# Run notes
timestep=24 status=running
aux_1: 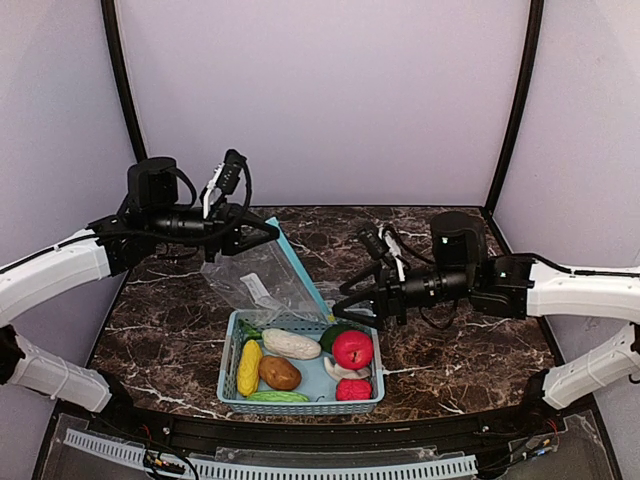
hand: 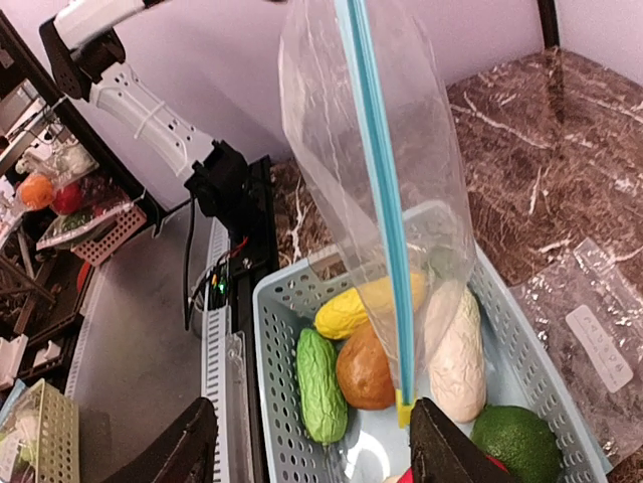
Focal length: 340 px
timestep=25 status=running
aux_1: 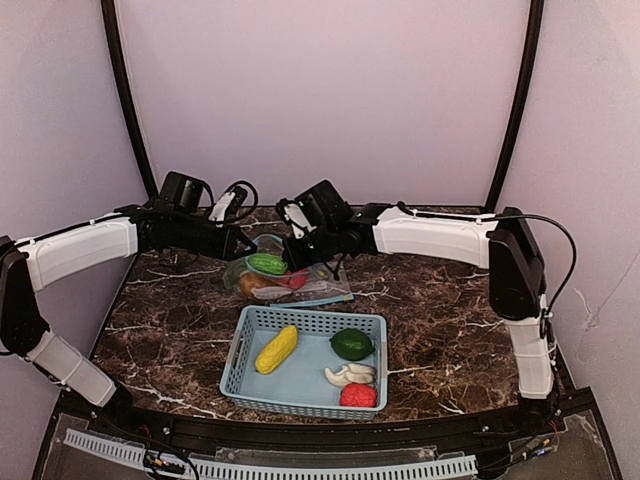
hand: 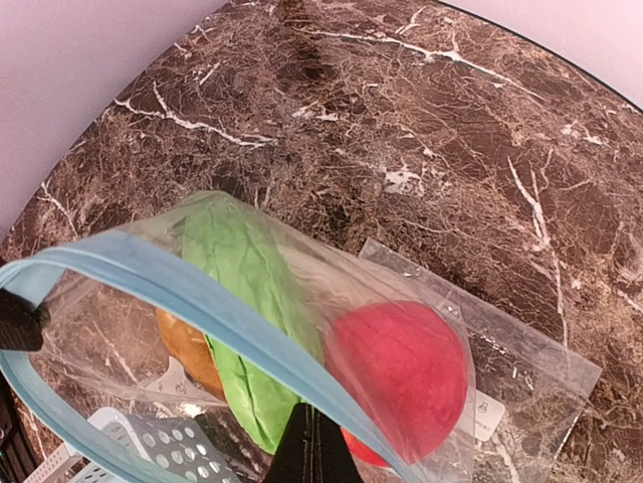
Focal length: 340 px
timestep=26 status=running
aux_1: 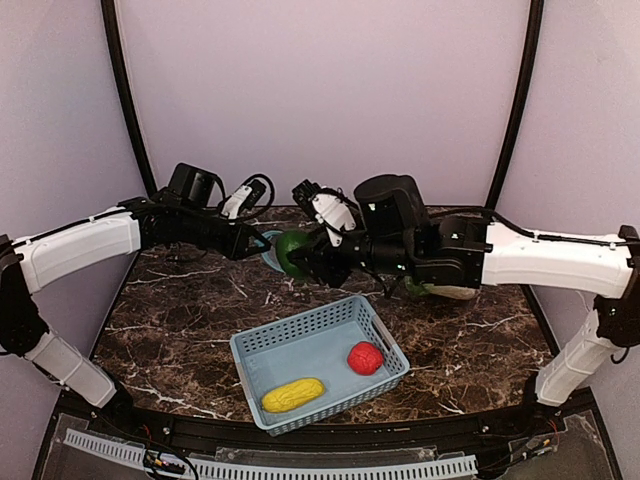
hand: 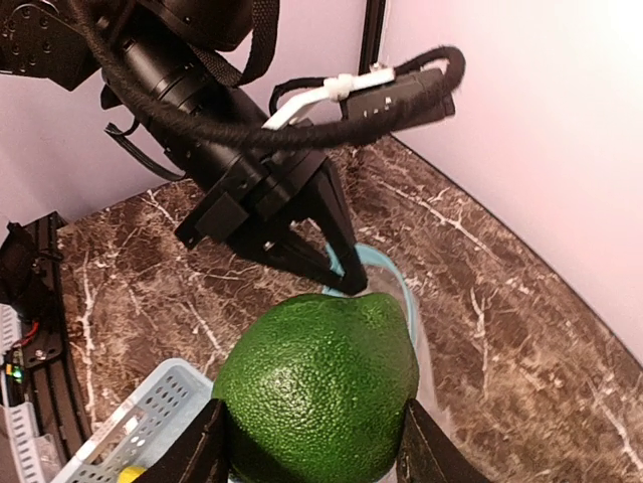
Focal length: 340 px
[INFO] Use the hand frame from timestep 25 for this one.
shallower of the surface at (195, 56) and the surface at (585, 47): the surface at (585, 47)
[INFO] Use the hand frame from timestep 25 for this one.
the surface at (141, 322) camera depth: 27 centimetres
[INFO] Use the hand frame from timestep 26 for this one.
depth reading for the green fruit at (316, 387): 8 centimetres
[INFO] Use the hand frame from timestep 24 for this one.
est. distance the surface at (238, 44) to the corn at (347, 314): 51 centimetres
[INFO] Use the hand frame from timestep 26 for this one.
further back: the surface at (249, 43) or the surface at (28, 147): the surface at (249, 43)
